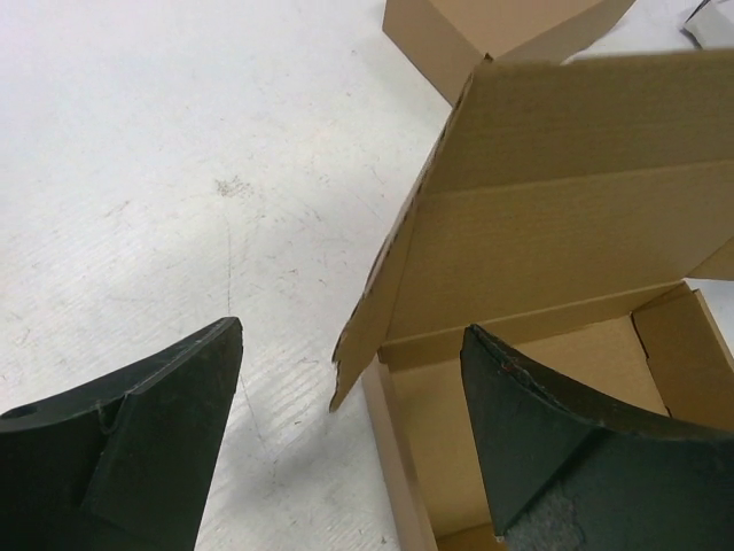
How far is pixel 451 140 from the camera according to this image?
0.314 feet

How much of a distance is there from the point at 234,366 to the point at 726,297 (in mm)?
327

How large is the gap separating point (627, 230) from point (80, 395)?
0.564 ft

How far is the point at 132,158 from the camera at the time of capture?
275 mm

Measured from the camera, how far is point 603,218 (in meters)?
0.15

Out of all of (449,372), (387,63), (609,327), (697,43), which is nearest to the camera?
(449,372)

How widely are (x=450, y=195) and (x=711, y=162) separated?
0.271 feet

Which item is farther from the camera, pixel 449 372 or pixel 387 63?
pixel 387 63

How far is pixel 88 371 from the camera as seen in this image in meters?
0.23

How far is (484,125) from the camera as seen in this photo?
9.4cm

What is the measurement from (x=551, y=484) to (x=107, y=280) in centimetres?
24.7

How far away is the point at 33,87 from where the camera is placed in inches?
11.09

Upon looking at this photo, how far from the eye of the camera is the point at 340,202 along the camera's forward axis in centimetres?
28.5

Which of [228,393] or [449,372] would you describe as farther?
[449,372]

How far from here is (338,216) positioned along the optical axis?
11.09 inches

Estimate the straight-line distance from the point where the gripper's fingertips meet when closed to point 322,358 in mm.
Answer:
105

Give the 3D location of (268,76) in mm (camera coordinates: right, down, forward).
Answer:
(-66, -141, 311)

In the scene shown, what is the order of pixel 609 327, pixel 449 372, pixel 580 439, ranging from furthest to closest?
pixel 609 327 > pixel 449 372 > pixel 580 439

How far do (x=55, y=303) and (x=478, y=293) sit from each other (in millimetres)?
220

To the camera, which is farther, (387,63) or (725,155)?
(387,63)

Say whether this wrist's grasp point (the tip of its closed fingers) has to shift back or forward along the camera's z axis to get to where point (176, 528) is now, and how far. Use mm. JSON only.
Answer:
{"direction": "back", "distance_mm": 49}

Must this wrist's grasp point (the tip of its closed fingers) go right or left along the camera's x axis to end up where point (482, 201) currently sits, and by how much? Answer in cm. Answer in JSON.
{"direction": "right", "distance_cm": 3.7}

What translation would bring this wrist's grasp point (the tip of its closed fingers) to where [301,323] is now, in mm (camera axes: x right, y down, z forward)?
(-31, 7, 106)

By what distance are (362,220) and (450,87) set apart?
11.9cm

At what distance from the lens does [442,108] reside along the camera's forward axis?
12.71 inches

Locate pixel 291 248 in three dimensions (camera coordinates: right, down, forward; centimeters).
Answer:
(-4.3, -1.9, 27.0)

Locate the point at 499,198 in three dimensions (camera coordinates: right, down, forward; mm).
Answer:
(36, -22, 121)
